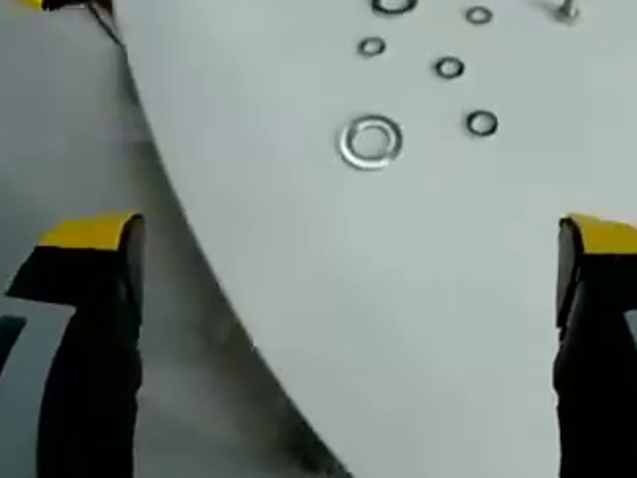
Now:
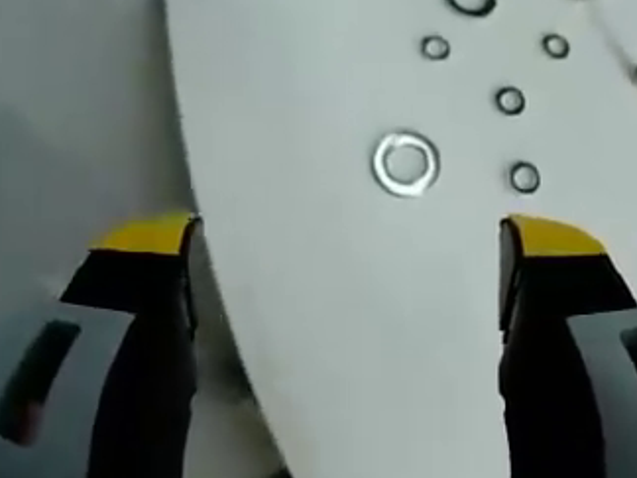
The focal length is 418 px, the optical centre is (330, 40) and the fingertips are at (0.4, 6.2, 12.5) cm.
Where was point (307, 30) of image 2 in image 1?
[259, 61]
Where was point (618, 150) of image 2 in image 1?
[560, 78]
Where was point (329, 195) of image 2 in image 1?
[307, 185]
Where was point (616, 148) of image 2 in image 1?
[558, 77]
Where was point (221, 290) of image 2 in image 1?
[227, 296]
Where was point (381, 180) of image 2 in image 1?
[350, 160]
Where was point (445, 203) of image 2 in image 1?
[413, 167]
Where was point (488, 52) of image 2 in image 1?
[420, 37]
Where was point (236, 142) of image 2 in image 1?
[215, 164]
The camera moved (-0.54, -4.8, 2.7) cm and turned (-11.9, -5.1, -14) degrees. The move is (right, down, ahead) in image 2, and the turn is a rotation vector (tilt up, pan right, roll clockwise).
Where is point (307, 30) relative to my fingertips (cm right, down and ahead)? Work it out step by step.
In image 1: (259, 61)
Lens distortion: small
With the camera's turn undone = (259, 61) rotated by (11.9, 5.1, 14) degrees = (303, -39)
Parallax in y = -39 - 30 = -69 px
Pixels from centre = -39 - 40 = -79 px
Depth = (focal length * move down - pixels from centre * move ahead) / parallax = (418 * (-4.8) - (-79) * 2.7) / (-69) = (-2006.4 - (-213.3)) / (-69) = -1793.1 / (-69) = 26.0 cm
Right of the camera = (x - centre x) * depth / focal length = (307 - 330) * 26.0 / 418 = -1.4 cm
Down from the camera = (y - centre y) * depth / focal length = (30 - 40) * 26.0 / 418 = -0.6 cm
From the fingertips = (right, down, depth) - fingertips = (-1.4, -0.6, 26.0) - (0.4, 6.2, 12.5) = (-1.8, -6.8, 13.5) cm
Between the fingers? no
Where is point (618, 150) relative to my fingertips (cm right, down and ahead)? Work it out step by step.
In image 1: (560, 78)
Lens distortion: too large to triangulate
Estimated depth ≈ 18.6 cm
Right of the camera ≈ 15.9 cm
Down from the camera ≈ 6.1 cm
From the fingertips = (right, down, depth) - fingertips = (15.9, 6.1, 18.6) - (0.4, 6.2, 12.5) = (15.5, -0.1, 6.1) cm
Between the fingers? no
